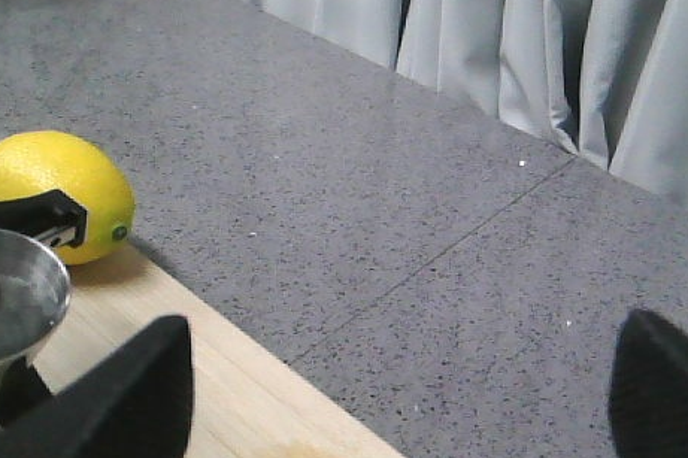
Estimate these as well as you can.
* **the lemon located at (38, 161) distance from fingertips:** 30.2 centimeters.
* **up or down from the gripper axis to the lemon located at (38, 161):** Down.
